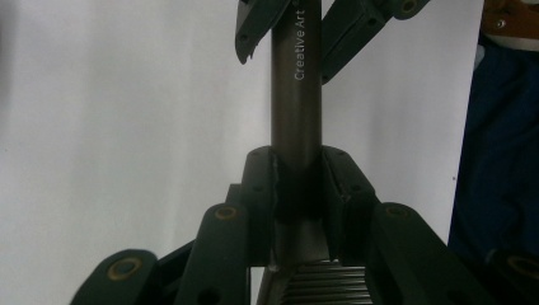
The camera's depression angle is 84°.
